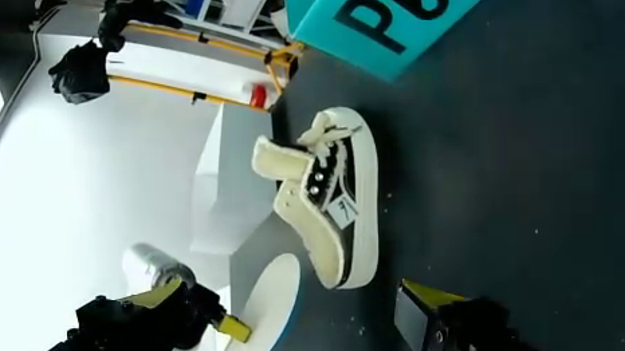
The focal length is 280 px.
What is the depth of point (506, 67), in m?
0.201
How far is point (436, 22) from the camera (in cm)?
25.7
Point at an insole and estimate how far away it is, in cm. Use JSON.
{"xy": [258, 334], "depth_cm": 31.7}
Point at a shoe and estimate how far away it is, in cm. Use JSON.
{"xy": [334, 197], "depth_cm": 33.9}
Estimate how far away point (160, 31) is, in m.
1.785
